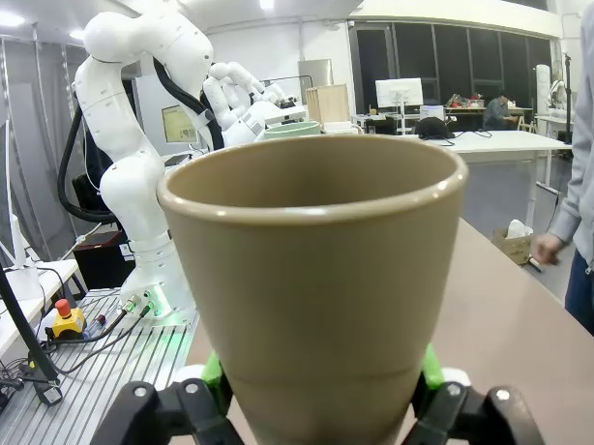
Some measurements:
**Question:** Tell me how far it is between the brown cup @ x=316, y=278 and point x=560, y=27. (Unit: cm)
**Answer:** Roughly 811.8 cm in a straight line.

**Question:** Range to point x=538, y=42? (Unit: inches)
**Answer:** Somewhere near 201.1 in.

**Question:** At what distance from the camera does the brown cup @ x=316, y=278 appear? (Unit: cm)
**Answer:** Close to 5.8 cm.

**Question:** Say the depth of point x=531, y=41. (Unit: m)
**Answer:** 5.135 m, roughly.

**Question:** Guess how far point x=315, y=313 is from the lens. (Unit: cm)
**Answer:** It's roughly 6.2 cm from the lens.

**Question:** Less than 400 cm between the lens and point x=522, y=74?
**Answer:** no

